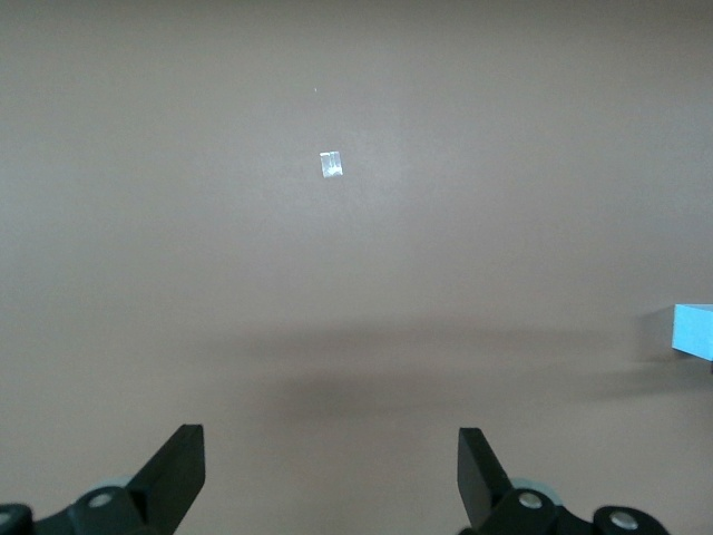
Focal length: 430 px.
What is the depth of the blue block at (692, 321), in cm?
55.3
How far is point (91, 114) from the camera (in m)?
0.53
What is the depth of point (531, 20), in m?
0.53
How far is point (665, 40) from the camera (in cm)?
53.4
